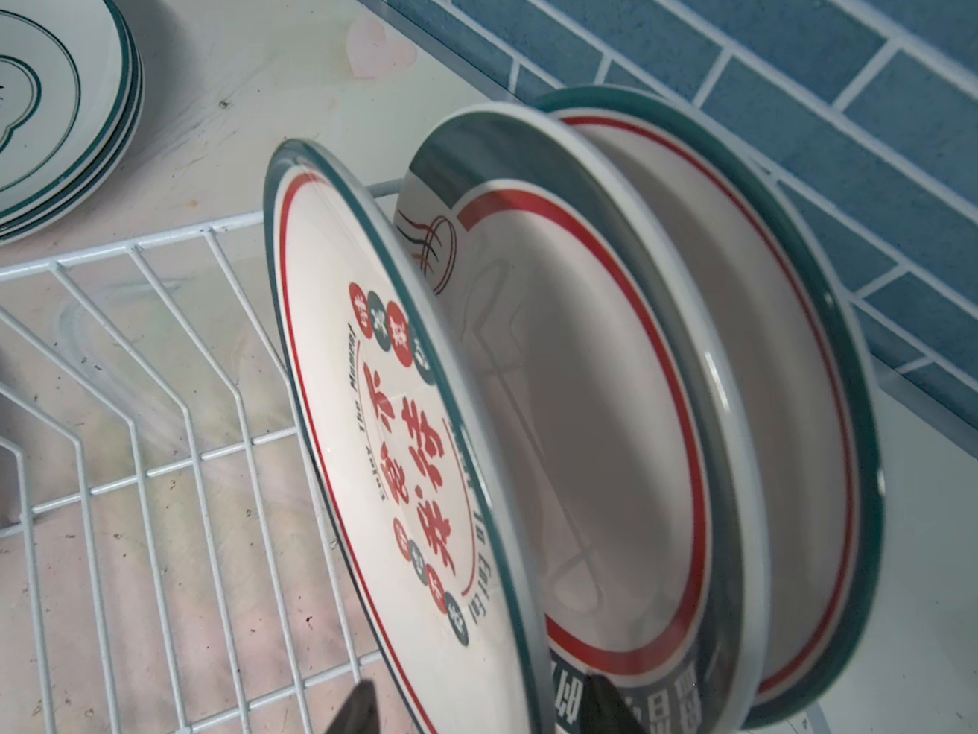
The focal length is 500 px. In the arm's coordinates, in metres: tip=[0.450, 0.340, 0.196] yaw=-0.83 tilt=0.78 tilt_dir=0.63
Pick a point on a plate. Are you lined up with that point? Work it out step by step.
Plate: pixel (753, 257)
Spot straight below the gripper: (443, 653)
Error right in the image ≈ 0.060 m
Error up in the image ≈ 0.083 m
Image right, in the arm's axes = (cos(yaw), sin(yaw)) = (cos(-0.83), sin(-0.83)) = (0.675, -0.738)
Image up, in the arm's axes = (-sin(yaw), cos(yaw)) = (0.738, 0.675)
Move = error right × image right + error up × image up = 0.060 × (0.675, -0.738) + 0.083 × (0.738, 0.675) = (0.102, 0.012) m
Target = tip + move = (0.450, 0.340) + (0.102, 0.012) = (0.552, 0.352) m
Distance to move = √(0.102² + 0.012²) = 0.103 m
Lined up (within 0.02 m)? 0.103 ≥ 0.02, so no
